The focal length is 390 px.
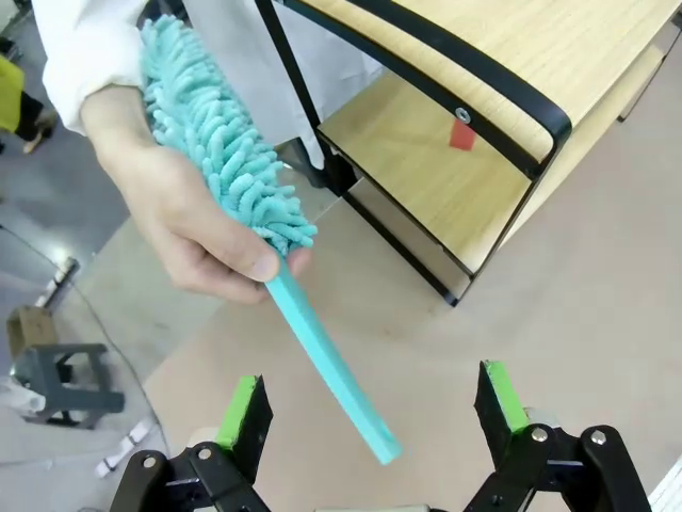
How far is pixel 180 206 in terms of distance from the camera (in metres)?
0.179

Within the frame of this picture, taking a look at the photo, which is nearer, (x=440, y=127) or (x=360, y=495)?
(x=440, y=127)

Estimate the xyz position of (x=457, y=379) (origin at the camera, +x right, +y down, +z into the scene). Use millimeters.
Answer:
(131, 135, 425)

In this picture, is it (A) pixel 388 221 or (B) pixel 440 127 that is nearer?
(B) pixel 440 127

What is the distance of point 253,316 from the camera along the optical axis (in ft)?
1.602

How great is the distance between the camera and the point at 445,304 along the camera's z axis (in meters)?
0.449

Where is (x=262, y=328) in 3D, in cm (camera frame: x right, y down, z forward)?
(-10.6, 8.3, 48.2)

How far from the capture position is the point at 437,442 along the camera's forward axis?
410 mm

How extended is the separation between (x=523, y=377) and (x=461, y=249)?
8.50 inches

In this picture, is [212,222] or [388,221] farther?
[388,221]

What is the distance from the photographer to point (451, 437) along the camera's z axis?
408 millimetres

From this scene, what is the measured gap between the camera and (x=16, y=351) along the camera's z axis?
1426 mm

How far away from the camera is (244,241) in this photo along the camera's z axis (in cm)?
18.5

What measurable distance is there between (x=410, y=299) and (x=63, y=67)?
43.0 centimetres

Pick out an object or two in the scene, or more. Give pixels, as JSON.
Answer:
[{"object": "handle", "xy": [336, 378]}]

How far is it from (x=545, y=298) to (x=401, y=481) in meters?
0.280

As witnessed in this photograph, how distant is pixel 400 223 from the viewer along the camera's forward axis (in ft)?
1.596

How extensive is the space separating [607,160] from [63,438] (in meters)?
2.309
